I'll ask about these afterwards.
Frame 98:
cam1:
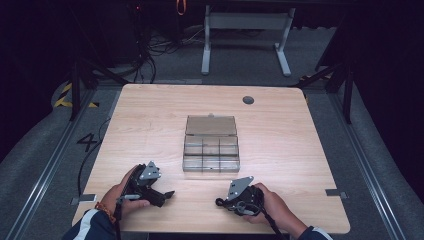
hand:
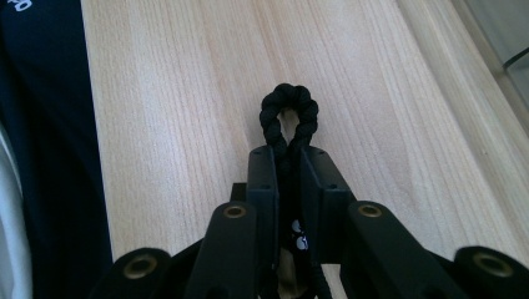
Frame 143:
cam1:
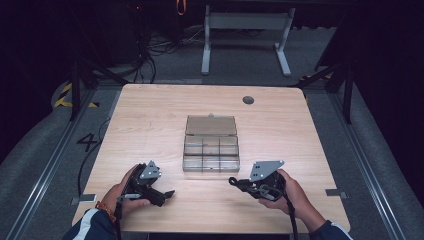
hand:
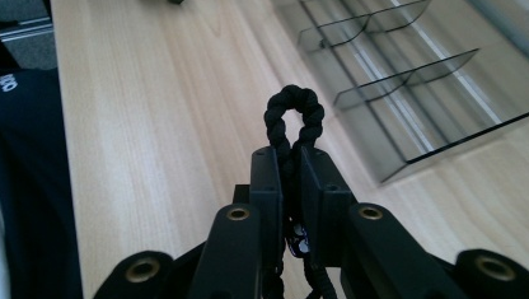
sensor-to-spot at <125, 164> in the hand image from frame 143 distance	18.3 centimeters
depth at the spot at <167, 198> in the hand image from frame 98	11.4 centimeters
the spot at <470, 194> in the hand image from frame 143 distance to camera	18.6 centimeters
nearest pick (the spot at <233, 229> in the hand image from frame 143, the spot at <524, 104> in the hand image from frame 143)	the spot at <233, 229> in the hand image from frame 143
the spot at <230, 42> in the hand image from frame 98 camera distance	13.3 centimeters
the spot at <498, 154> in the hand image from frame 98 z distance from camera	11.9 centimeters
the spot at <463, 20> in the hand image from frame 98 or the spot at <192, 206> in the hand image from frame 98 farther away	the spot at <463, 20> in the hand image from frame 98
